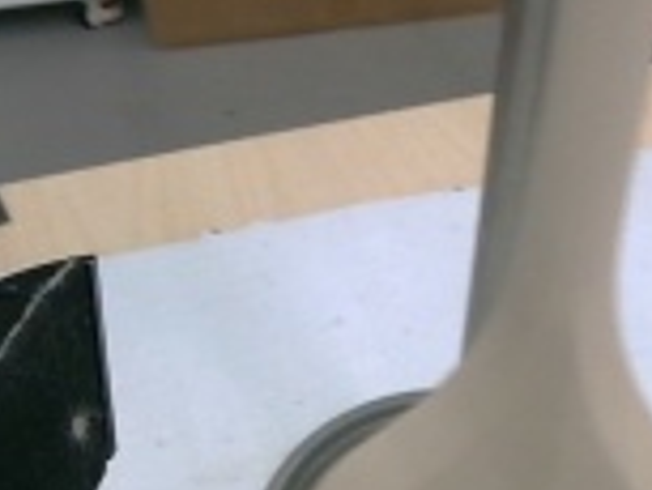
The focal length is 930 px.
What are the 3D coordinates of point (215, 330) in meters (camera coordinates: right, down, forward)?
(-0.049, 0.038, 0.409)

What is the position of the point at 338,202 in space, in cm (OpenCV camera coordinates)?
(0.7, -2.2, 49.4)

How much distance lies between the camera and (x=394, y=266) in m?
0.438

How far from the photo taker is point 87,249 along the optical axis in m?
0.472

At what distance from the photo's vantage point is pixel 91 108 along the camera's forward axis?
5.552ft

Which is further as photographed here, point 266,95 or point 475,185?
point 266,95

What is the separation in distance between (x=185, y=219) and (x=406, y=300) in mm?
136

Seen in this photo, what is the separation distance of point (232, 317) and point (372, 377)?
0.235 ft

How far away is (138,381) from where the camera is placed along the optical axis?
0.388 m

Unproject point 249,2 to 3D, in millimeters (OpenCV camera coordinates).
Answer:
(-150, -478, 1850)

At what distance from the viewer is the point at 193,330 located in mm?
409

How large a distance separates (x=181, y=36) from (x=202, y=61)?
9.8cm

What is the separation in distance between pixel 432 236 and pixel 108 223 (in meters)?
0.169

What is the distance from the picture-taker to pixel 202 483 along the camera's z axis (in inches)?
13.69

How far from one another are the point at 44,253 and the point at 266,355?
144 mm

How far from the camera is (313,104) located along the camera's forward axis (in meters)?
1.696

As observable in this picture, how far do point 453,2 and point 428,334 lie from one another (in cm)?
166.1

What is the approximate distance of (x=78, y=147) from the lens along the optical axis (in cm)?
160.5

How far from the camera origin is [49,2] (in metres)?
1.827
